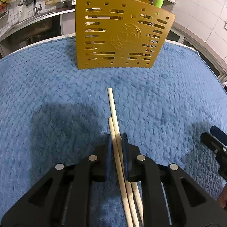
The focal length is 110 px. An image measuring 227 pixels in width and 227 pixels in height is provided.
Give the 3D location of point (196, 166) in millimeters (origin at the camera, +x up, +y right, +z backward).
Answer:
(-90, 137, -123)

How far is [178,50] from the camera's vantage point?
0.290m

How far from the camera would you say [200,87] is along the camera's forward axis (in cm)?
21.9

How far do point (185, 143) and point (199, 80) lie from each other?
223 millimetres

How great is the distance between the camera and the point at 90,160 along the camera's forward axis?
0.246ft

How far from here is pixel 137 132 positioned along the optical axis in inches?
5.42

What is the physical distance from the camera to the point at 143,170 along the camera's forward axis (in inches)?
2.61

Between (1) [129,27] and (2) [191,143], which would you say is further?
(2) [191,143]

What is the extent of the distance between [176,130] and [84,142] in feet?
0.450

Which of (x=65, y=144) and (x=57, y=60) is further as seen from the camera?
(x=57, y=60)

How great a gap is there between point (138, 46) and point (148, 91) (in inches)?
3.14

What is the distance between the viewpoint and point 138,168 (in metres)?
0.071

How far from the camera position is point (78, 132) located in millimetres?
126

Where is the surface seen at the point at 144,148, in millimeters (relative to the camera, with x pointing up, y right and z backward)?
(-45, 39, -129)

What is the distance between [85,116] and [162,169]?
4.24 inches

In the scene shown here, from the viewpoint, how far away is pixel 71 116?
0.133 m
